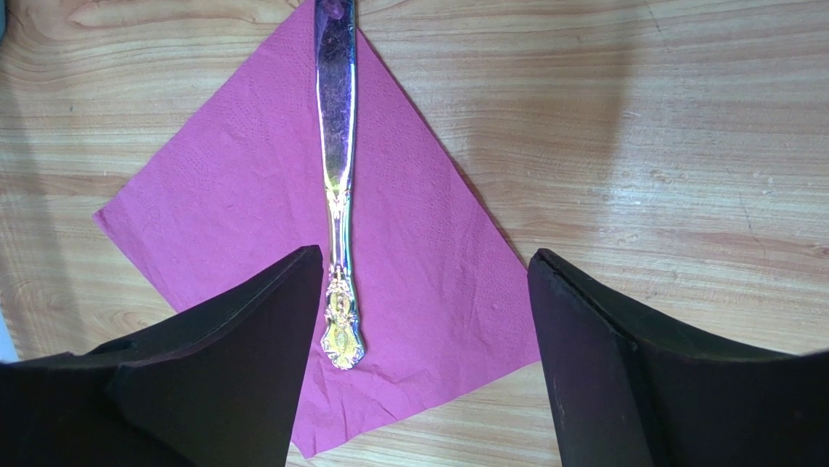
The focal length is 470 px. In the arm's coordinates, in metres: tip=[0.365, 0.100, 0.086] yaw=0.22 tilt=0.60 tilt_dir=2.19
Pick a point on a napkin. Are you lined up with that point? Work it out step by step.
Napkin: at (221, 205)
Going straight down, the gripper lands at: (463, 192)
Error right in the image ≈ -0.133 m
Error up in the image ≈ -0.018 m
Image right, in the arm's axes = (cos(yaw), sin(yaw)) = (cos(0.22), sin(0.22)) = (0.976, 0.218)
Image up, in the arm's axes = (-sin(yaw), cos(yaw)) = (-0.218, 0.976)
Move = error right × image right + error up × image up = -0.133 × (0.976, 0.218) + (-0.018) × (-0.218, 0.976) = (-0.126, -0.047) m
Goal = tip + move = (0.365, 0.100) + (-0.126, -0.047) = (0.239, 0.053) m
Distance to move = √((-0.126)² + (-0.047)²) = 0.134 m
Lined up (within 0.02 m)? 0.134 ≥ 0.02, so no
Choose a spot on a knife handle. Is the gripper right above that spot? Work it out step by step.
Knife handle: at (340, 342)
Going straight down, the gripper lands at: (463, 192)
Error right in the image ≈ -0.068 m
Error up in the image ≈ -0.093 m
Image right, in the arm's axes = (cos(yaw), sin(yaw)) = (cos(0.22), sin(0.22)) = (0.976, 0.218)
Image up, in the arm's axes = (-sin(yaw), cos(yaw)) = (-0.218, 0.976)
Move = error right × image right + error up × image up = -0.068 × (0.976, 0.218) + (-0.093) × (-0.218, 0.976) = (-0.046, -0.106) m
Goal = tip + move = (0.365, 0.100) + (-0.046, -0.106) = (0.319, -0.006) m
Distance to move = √((-0.046)² + (-0.106)²) = 0.116 m
Lined up (within 0.02 m)? 0.116 ≥ 0.02, so no
